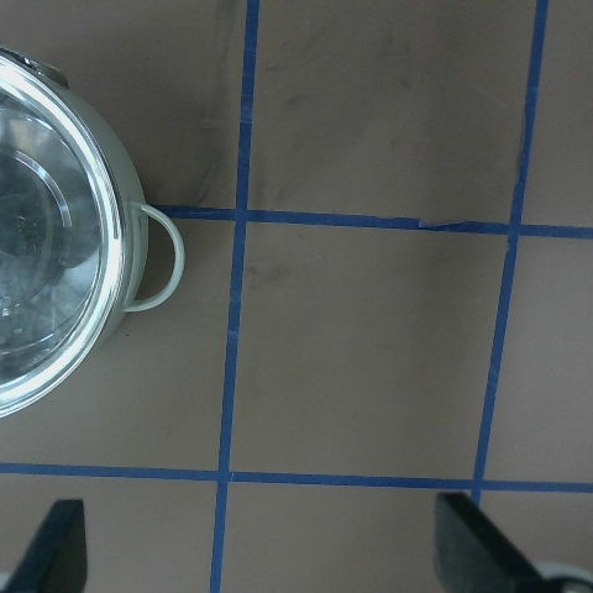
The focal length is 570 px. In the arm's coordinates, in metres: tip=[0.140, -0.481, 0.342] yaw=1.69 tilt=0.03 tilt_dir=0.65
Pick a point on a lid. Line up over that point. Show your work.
Lid: at (1, 285)
Spot straight below the gripper: (221, 317)
Error right in the image ≈ -0.149 m
Error up in the image ≈ 0.041 m
Image right, in the arm's axes = (cos(yaw), sin(yaw)) = (cos(1.69), sin(1.69)) = (-0.119, 0.993)
Image up, in the arm's axes = (-sin(yaw), cos(yaw)) = (-0.993, -0.119)
Move = error right × image right + error up × image up = -0.149 × (-0.119, 0.993) + 0.041 × (-0.993, -0.119) = (-0.023, -0.153) m
Goal = tip + move = (0.140, -0.481) + (-0.023, -0.153) = (0.117, -0.634) m
Length of the move = √((-0.023)² + (-0.153)²) = 0.155 m
Already lined up (within 0.02 m)? 0.155 ≥ 0.02, so no
